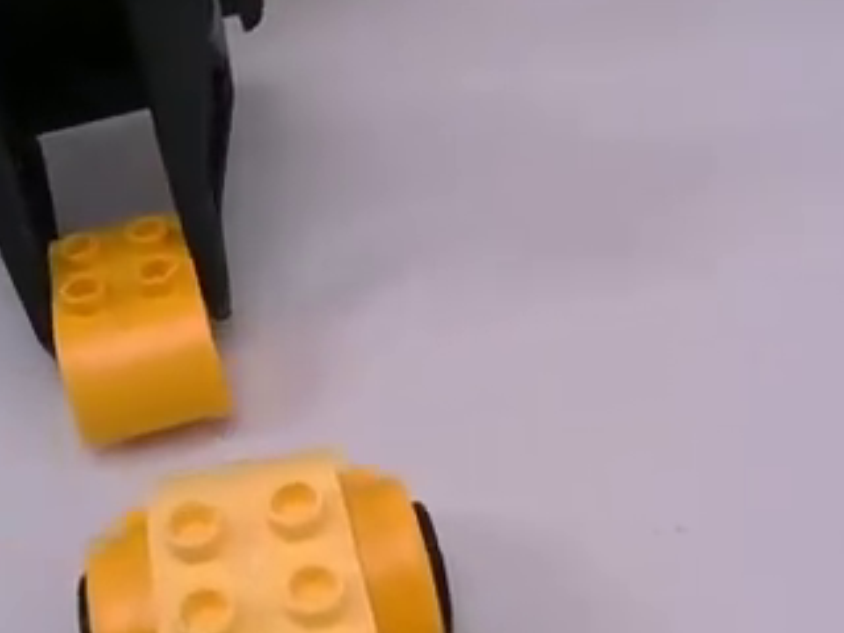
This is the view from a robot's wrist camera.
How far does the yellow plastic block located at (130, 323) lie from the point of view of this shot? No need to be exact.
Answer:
21 centimeters.
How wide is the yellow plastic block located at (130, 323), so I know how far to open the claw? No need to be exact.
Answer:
3 centimeters.
